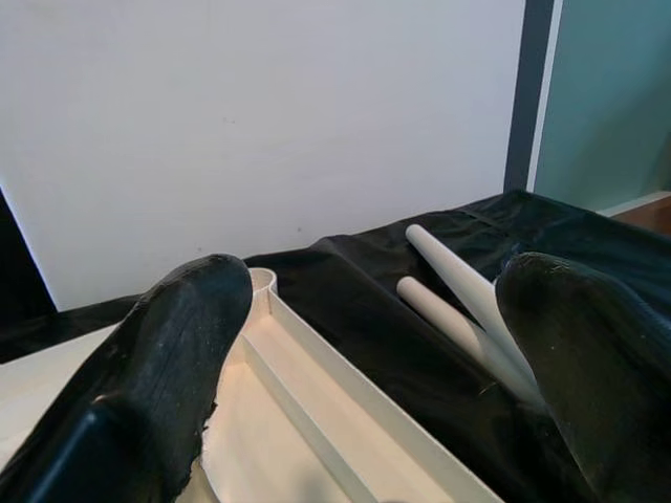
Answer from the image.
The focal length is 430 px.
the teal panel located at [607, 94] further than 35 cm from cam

yes

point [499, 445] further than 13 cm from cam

yes

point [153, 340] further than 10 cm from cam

no

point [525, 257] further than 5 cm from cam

yes

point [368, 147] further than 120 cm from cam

no

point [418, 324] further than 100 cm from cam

no

